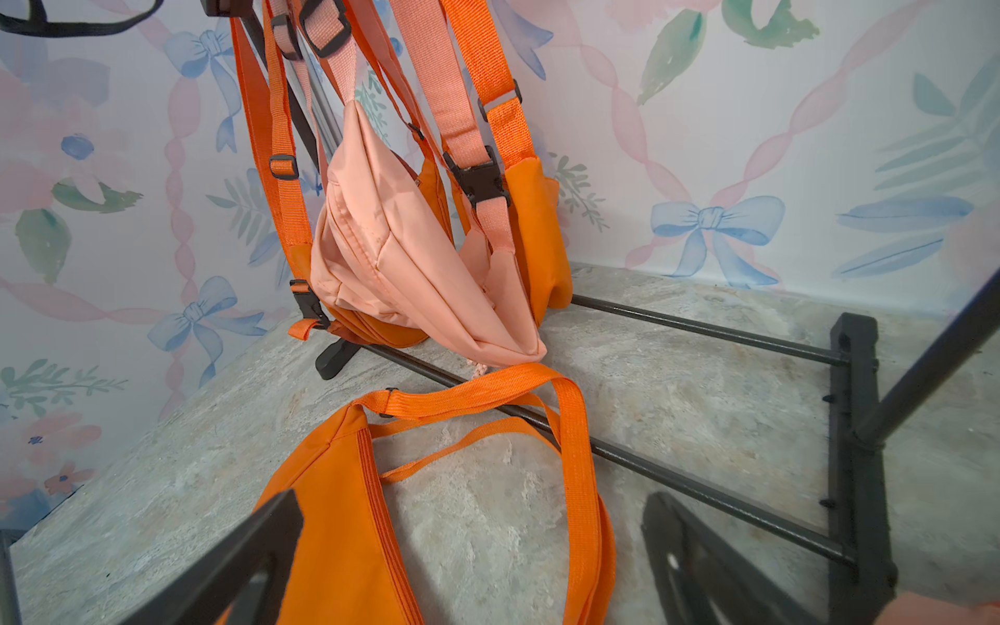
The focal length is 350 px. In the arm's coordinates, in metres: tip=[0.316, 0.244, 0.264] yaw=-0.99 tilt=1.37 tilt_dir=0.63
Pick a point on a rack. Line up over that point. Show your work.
Rack: at (703, 328)
Going straight down, the gripper lands: below the image
Gap right in the image ≈ 0.219 m
Gap up in the image ≈ 0.272 m
Image right, in the arm's axes = (cos(yaw), sin(yaw)) = (cos(-0.99), sin(-0.99)) = (0.549, -0.836)
Image up, in the arm's axes = (-sin(yaw), cos(yaw)) = (0.836, 0.549)
Move = gap right × image right + gap up × image up = 0.219 × (0.549, -0.836) + 0.272 × (0.836, 0.549) = (0.348, -0.034) m
New position = tip + move = (0.316, 0.244) + (0.348, -0.034) = (0.664, 0.210) m
Distance to move = √(0.348² + (-0.034)²) = 0.350 m
Lined up to begin with (within 0.02 m)? 0.350 ≥ 0.02, so no
